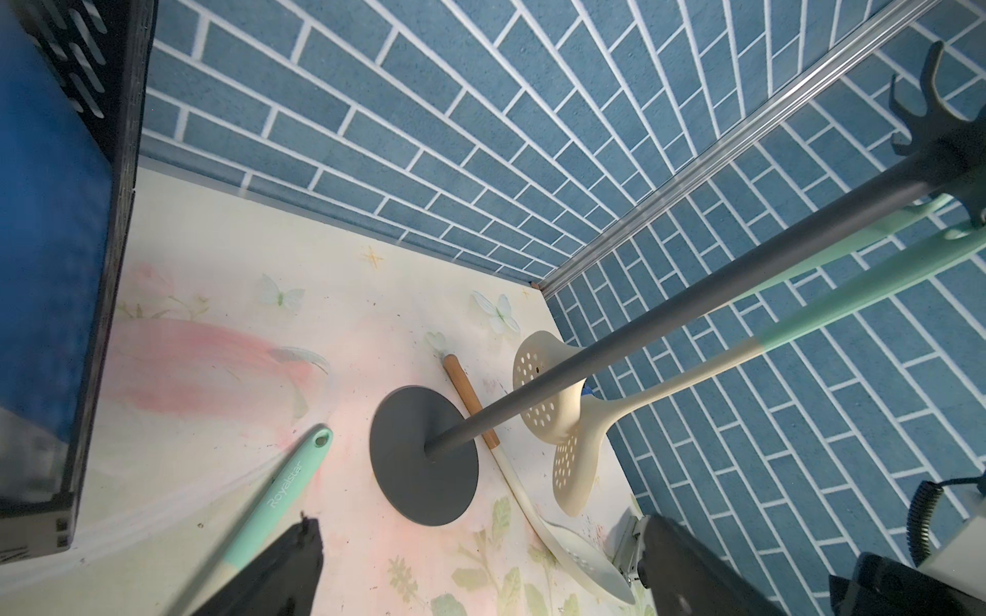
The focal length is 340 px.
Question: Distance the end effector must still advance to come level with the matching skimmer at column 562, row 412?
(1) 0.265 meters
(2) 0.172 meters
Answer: (2)

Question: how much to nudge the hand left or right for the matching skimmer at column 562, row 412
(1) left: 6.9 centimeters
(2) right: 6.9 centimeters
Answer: (2)

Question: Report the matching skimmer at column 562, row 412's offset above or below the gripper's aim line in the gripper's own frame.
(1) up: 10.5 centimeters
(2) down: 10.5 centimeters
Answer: (2)

